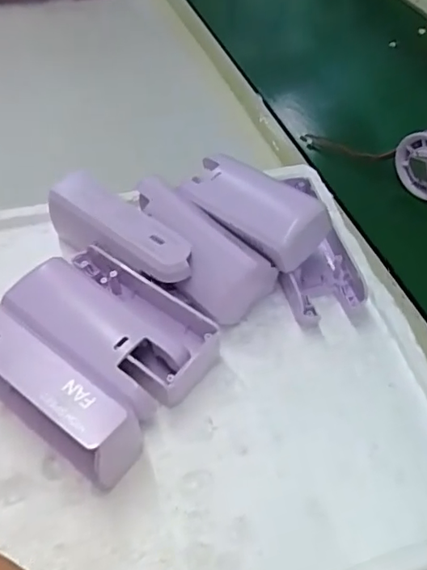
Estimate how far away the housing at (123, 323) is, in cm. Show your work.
Edge pixels: (40, 264), (195, 387)
Actual span ≈ 11.1 cm
Span in pixels = √((195 − 40)² + (387 − 264)²) = 198 px
Focal length ≈ 550 px
Distance = focal length × actual span ÷ span in pixels = 550 × 11.1 ÷ 198 = 30.8 cm
